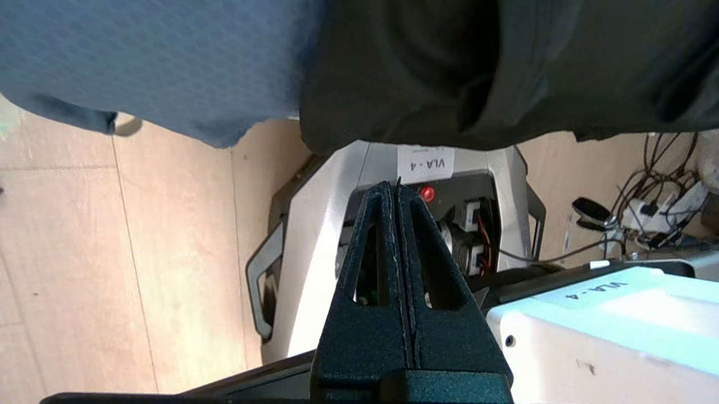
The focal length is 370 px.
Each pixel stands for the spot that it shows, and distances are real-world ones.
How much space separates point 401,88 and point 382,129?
0.04 meters

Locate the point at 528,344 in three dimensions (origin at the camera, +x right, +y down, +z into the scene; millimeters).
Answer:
(129, 106, 281)

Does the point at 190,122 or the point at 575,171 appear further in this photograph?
the point at 575,171

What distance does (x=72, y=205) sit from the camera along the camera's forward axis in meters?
0.62

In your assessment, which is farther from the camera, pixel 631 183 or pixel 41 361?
pixel 631 183

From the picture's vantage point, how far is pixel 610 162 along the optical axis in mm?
1017

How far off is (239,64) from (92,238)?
2.053 ft

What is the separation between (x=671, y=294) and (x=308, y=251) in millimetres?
410

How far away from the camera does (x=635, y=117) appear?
295 millimetres

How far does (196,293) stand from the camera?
719 mm

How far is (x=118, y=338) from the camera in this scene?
68.9 centimetres

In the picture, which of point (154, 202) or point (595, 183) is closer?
point (154, 202)

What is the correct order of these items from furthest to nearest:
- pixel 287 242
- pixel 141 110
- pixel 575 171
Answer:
pixel 575 171 → pixel 287 242 → pixel 141 110

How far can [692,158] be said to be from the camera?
3.593 feet

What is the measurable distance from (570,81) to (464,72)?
0.12 meters

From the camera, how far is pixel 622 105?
28.0 cm

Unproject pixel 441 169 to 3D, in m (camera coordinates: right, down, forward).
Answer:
(0.126, -0.059, 0.573)

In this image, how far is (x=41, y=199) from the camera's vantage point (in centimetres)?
60.2

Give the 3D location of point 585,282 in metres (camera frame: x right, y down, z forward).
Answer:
(0.206, 0.069, 0.333)

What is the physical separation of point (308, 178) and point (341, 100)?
0.34 meters

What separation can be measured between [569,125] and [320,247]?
1.161 feet

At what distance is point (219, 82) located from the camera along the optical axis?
0.19 metres

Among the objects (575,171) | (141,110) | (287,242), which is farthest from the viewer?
(575,171)
